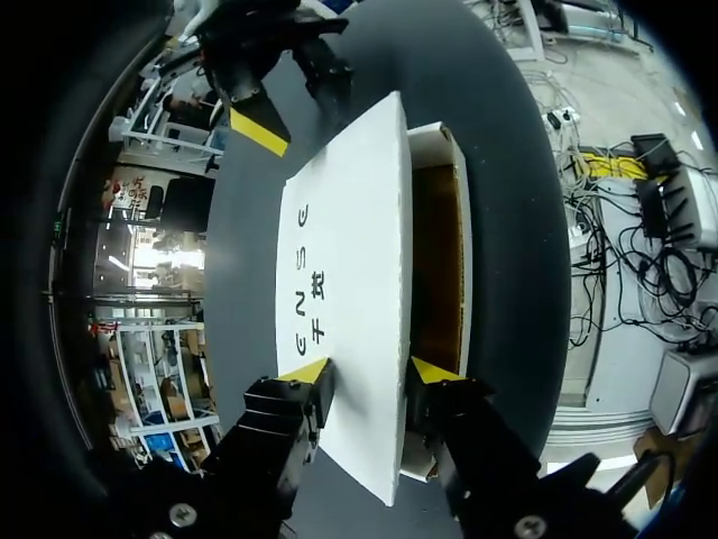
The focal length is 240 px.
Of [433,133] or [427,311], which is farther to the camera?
[427,311]

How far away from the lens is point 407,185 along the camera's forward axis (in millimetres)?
97

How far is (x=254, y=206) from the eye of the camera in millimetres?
331

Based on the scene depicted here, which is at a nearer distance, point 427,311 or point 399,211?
point 399,211

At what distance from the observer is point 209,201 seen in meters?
1.502

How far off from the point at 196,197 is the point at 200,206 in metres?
0.089

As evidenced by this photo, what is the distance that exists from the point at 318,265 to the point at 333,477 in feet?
0.835

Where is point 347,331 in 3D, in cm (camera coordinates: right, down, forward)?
(-1.1, 2.7, 11.4)

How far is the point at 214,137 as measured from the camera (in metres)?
1.996

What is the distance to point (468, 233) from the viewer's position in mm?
125

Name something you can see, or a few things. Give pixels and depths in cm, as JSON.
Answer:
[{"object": "lid", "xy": [348, 248], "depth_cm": 11.6}, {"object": "white box", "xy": [436, 248], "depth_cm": 13.9}]

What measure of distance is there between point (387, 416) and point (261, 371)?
27.3 centimetres

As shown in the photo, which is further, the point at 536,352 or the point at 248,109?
the point at 536,352

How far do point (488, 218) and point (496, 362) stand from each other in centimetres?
8.7

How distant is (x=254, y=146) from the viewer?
370mm

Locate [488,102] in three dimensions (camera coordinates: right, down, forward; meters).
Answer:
(0.087, -0.128, 0.121)

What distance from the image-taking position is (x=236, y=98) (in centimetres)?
7.9

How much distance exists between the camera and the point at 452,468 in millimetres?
46
